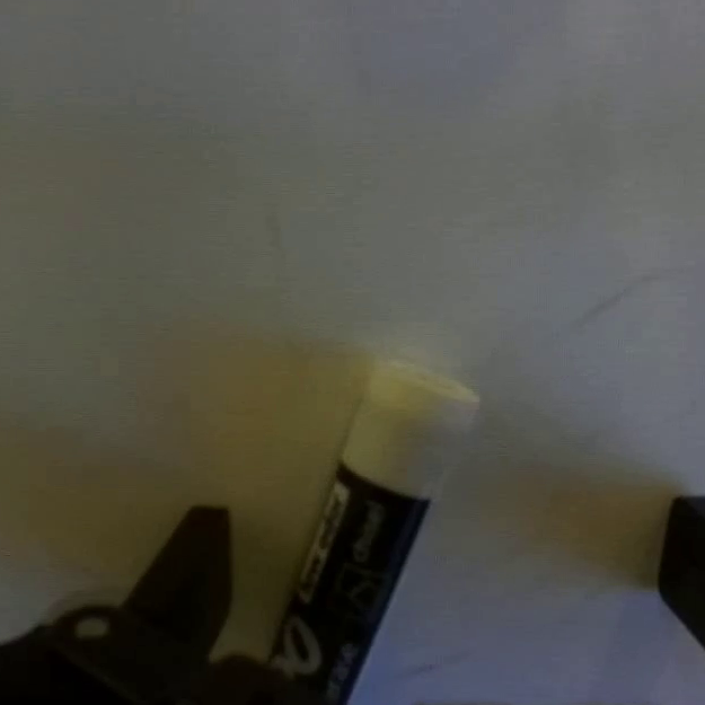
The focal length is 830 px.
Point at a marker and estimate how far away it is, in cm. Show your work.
Pixel: (419, 406)
Edge pixels: (322, 512), (410, 548)
Apparent size = √((410 - 322)² + (548 - 512)²) = 95 px
True size ≈ 1.7 cm
Distance = focal length × true size / apparent size = 830 × 1.7 / 95 = 14.9 cm
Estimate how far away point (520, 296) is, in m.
0.15
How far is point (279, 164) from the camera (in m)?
0.14
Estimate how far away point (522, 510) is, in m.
0.16
